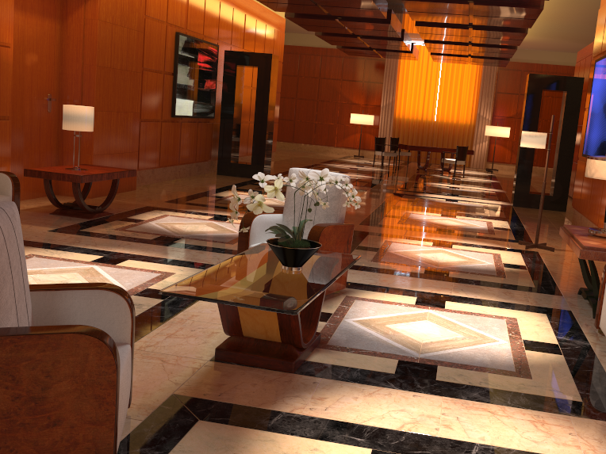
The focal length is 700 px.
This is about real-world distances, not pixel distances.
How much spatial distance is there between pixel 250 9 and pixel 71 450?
14.5 m

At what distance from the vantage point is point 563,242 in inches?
368

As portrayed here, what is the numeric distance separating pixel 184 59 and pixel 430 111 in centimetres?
1373

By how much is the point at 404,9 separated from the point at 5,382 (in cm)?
1648

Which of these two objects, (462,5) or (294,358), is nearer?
(294,358)

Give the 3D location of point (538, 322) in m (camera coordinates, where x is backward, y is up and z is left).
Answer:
(-5.31, -0.73, -1.80)

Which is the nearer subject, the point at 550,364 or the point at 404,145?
the point at 550,364

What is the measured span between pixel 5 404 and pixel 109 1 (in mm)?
8135

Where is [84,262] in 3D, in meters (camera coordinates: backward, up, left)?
(-6.09, -0.30, 1.86)

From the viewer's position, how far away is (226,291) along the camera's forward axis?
363 centimetres

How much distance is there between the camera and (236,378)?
3.78 meters

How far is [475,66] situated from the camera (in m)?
23.9

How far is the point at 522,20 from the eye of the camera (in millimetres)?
11669

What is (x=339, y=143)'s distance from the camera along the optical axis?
25.4m

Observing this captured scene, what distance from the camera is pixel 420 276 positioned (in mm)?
6582

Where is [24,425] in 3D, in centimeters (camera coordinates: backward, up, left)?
(-254, -70, 98)

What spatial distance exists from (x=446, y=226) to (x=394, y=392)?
254 inches

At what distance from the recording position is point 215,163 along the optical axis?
1491 centimetres

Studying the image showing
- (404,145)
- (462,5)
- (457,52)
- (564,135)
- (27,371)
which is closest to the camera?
(27,371)

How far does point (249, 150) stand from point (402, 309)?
12.0m

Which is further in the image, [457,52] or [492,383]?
[457,52]

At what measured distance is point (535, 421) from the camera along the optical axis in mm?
3486

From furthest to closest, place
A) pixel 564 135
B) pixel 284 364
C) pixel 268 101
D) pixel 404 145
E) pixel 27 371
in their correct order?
1. pixel 404 145
2. pixel 268 101
3. pixel 564 135
4. pixel 284 364
5. pixel 27 371
